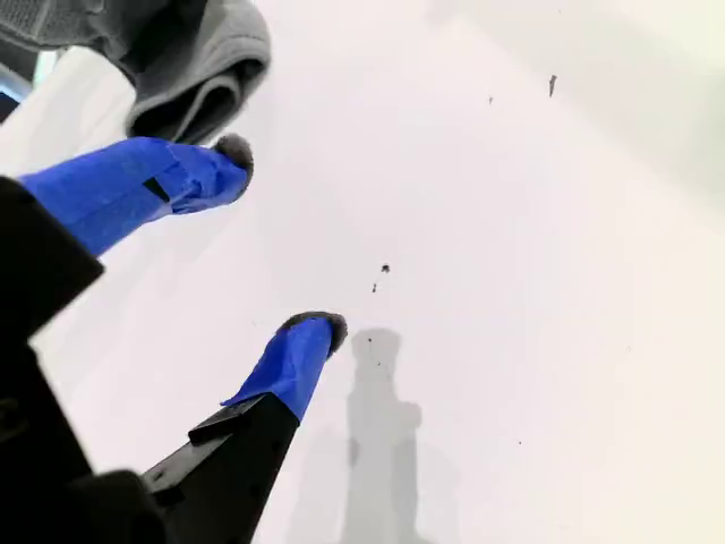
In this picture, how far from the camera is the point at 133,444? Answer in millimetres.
approx. 237 mm
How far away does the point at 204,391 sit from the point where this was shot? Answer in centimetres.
approx. 22.3 cm
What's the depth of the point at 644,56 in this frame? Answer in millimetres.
approx. 163 mm
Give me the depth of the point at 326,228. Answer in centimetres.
approx. 22.1 cm
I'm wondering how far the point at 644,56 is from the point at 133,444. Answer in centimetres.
approx. 25.6 cm
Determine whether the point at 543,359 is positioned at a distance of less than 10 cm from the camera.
no
